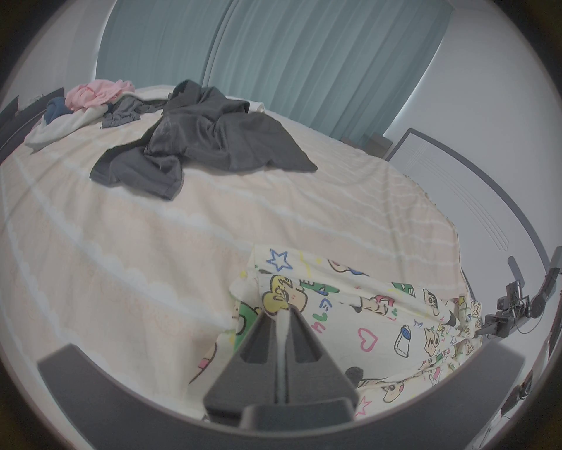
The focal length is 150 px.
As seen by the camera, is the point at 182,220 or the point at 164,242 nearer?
the point at 164,242

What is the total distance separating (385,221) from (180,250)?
0.430 m

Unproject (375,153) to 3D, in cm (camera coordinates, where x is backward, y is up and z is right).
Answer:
(-121.7, 67.4, 90.0)

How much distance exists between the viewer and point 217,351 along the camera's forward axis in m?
0.082

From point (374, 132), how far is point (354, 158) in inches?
39.22

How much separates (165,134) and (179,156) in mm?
36

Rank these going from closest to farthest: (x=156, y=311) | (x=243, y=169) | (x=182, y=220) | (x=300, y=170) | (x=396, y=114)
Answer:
1. (x=156, y=311)
2. (x=182, y=220)
3. (x=243, y=169)
4. (x=300, y=170)
5. (x=396, y=114)

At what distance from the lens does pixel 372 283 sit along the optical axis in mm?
145

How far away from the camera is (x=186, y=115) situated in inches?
6.49

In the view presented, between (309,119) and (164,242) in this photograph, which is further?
(309,119)

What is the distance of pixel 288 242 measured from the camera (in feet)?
0.579

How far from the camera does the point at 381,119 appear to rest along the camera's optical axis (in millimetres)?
1159

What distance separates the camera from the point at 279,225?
19.0 cm

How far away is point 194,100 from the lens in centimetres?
23.2

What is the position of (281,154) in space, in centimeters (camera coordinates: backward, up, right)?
(-29.6, 14.6, 0.2)

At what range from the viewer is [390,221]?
1.165 ft

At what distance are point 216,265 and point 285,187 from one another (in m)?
0.176

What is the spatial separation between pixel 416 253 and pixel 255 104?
1.941 feet

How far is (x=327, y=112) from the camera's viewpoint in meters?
1.143

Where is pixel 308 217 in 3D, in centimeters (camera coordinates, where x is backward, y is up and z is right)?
(-22.5, 1.1, 4.1)

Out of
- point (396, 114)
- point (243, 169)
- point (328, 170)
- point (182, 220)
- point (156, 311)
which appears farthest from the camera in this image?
point (396, 114)

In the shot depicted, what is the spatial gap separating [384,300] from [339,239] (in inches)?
4.17

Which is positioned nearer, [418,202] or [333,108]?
[418,202]
